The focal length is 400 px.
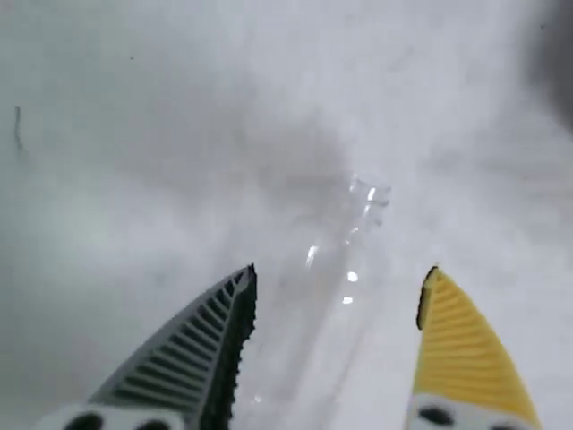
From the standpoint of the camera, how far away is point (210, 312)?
0.345 ft

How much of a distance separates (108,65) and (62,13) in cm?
2.3

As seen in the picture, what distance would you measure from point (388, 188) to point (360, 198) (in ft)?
0.037

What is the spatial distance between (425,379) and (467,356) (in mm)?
14

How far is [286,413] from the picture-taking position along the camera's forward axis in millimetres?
178

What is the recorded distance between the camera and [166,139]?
15.3cm

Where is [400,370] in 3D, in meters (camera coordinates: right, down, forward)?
(0.049, 0.067, 0.175)

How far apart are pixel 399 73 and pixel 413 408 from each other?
115mm

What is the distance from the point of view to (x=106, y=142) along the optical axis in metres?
0.153

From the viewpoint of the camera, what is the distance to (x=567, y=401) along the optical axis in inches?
7.08

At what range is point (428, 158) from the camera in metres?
0.155

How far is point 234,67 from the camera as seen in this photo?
0.483 ft

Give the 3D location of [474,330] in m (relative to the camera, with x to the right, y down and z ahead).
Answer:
(0.046, 0.028, 0.100)

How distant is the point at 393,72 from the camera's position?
0.148 meters
